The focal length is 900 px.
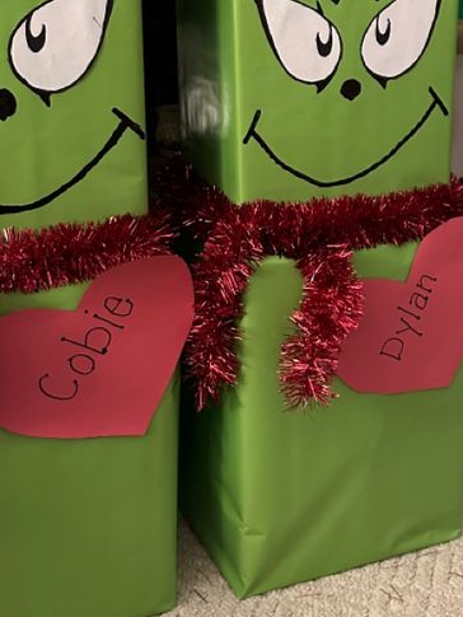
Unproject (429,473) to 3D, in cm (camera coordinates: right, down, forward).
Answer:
(25, 21, 118)

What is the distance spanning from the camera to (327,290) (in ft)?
3.23

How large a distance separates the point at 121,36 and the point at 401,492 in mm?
665

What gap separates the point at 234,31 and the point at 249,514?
552 millimetres

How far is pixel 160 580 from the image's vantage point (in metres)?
1.09

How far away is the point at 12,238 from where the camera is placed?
887mm

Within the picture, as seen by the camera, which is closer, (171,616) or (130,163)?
(130,163)

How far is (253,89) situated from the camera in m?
0.92

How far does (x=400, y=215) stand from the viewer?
3.40 ft

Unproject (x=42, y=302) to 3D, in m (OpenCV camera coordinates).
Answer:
(-0.19, -0.01, 0.91)

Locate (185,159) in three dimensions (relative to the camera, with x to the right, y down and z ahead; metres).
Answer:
(-0.06, -0.19, 1.12)

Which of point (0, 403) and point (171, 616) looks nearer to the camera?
point (0, 403)

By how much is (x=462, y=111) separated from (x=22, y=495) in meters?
1.02

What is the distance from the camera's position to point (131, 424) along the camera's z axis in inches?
39.0

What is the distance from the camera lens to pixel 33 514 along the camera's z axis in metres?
0.99

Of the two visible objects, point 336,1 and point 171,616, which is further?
point 171,616

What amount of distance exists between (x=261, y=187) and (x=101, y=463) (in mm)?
345

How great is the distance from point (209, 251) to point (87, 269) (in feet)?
0.46

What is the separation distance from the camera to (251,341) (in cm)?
101

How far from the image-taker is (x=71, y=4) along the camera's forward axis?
2.75 feet

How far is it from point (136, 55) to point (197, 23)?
141mm
